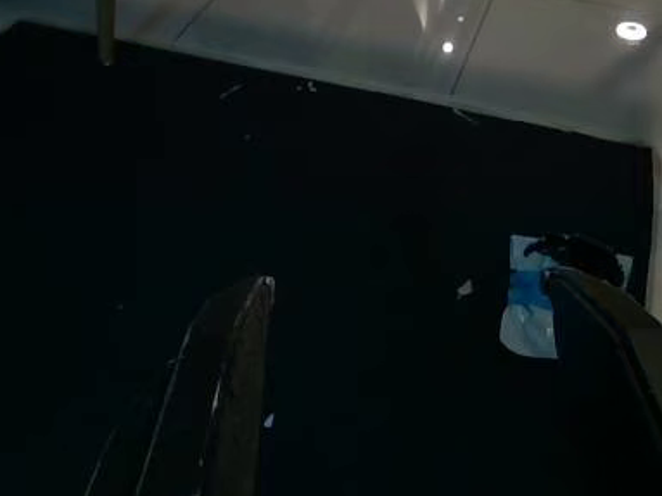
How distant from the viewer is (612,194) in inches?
40.49

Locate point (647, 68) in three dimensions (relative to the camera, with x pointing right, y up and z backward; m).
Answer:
(0.574, 0.325, -1.213)

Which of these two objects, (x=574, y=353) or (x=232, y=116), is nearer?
(x=574, y=353)

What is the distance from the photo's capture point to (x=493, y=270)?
94.9 centimetres

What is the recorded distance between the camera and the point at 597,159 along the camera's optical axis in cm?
107.6

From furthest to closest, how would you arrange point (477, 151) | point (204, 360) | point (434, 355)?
point (477, 151) > point (434, 355) > point (204, 360)

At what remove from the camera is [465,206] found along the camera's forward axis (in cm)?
102.3

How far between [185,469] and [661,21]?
1.462 m

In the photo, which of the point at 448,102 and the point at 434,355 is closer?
the point at 434,355

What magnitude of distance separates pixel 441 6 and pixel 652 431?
139.0 centimetres

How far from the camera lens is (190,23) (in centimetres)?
134.7

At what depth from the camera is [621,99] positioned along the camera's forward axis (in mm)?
1164

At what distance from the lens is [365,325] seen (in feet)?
2.954

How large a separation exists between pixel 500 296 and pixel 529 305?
39 mm

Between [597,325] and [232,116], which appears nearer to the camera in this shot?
[597,325]

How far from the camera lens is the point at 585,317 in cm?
9.1

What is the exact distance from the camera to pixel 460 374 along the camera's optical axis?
0.855 m

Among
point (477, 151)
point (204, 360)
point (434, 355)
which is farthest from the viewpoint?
point (477, 151)

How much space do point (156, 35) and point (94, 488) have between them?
4.473 feet

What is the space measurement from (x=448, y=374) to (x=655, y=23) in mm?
882

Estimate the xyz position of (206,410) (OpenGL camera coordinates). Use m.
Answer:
(-0.014, -0.018, -0.079)

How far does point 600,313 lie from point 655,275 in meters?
0.954

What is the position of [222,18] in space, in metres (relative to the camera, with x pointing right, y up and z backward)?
(-0.214, 0.456, -1.356)
